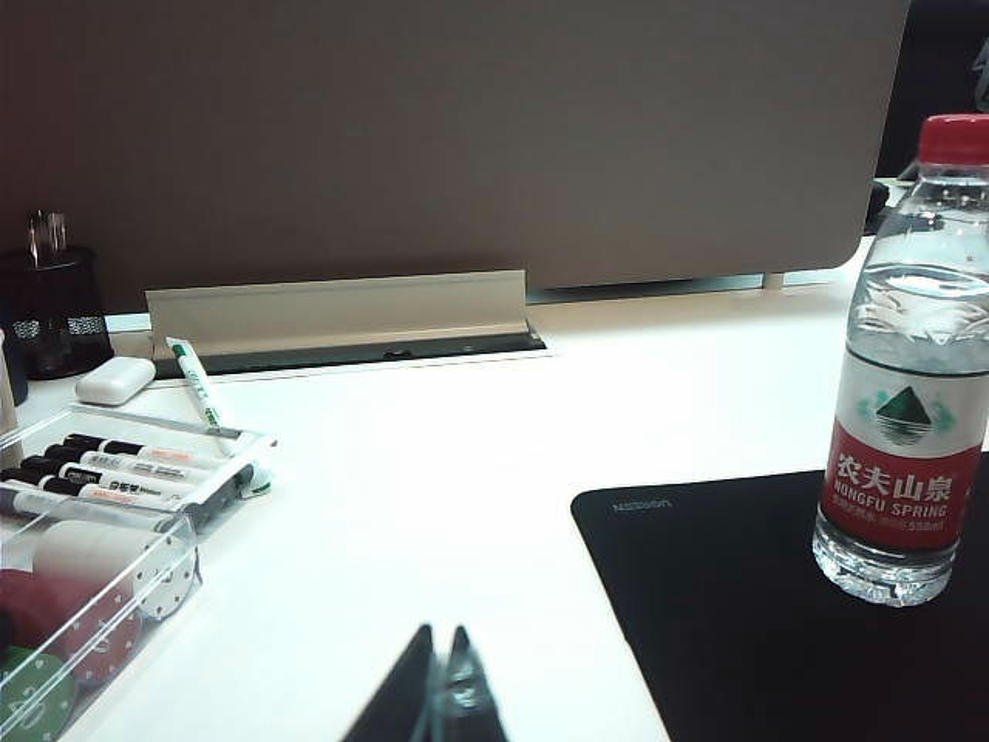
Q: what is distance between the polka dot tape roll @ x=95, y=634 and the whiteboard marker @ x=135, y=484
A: 14.5cm.
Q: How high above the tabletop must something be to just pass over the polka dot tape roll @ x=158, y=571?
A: 4.1cm.
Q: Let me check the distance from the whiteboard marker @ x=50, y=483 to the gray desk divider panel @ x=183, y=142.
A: 35.0cm.
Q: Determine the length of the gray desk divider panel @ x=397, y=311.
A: 36.3cm.
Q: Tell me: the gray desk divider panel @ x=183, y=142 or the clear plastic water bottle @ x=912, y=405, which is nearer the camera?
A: The clear plastic water bottle.
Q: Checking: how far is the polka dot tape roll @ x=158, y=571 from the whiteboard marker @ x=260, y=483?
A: 11.6cm.
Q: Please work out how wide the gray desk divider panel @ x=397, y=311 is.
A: 6.4cm.
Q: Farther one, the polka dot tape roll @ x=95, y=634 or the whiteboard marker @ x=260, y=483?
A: The whiteboard marker.
